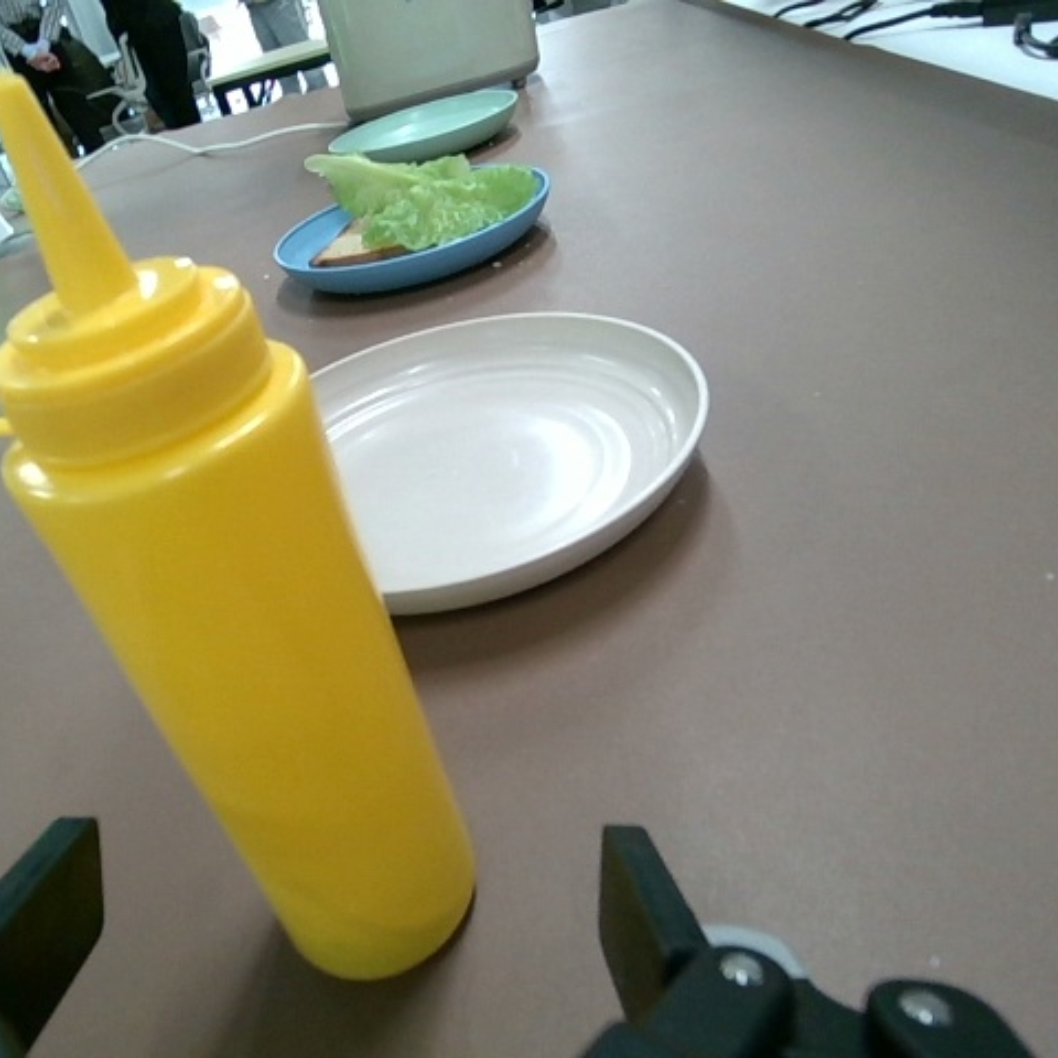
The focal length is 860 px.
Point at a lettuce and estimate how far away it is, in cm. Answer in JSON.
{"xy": [433, 203], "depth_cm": 55.0}
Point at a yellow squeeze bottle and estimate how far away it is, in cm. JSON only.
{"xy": [168, 463], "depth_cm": 11.4}
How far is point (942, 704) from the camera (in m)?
0.210
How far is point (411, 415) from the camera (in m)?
0.386
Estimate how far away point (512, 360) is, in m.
0.393
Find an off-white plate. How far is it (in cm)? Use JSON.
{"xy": [505, 446], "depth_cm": 34.8}
